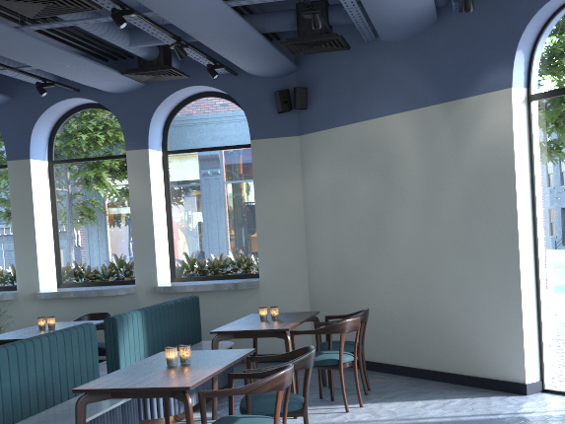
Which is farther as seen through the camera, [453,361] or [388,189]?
[388,189]

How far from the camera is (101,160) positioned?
11.5 metres

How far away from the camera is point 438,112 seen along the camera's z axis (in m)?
8.40

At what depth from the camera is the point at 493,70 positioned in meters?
7.79

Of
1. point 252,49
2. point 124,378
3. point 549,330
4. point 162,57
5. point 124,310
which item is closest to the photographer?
point 124,378

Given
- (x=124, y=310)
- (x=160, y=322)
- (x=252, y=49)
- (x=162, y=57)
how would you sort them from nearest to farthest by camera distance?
(x=160, y=322), (x=252, y=49), (x=162, y=57), (x=124, y=310)

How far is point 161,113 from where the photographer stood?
11019 millimetres

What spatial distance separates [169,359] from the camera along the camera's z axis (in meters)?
5.48

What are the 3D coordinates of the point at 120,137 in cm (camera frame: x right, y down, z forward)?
(-209, -96, 1143)

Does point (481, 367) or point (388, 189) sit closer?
point (481, 367)

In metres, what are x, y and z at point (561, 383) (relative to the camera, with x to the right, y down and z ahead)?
(2.43, 1.49, 7.50)

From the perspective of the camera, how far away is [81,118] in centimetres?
1155

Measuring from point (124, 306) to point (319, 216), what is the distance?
2.76m

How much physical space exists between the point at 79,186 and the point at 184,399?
7.27 meters

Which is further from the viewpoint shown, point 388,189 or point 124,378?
point 388,189

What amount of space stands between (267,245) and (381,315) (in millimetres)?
1883

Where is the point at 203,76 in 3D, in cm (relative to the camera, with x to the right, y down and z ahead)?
(-95, -162, 1067)

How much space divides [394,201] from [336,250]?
117 centimetres

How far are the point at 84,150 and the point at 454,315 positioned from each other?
5.62 meters

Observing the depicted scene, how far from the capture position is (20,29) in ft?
25.7

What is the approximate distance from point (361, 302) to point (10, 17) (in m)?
4.61

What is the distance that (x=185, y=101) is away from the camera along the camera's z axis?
11222 millimetres

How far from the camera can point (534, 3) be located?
24.2 ft
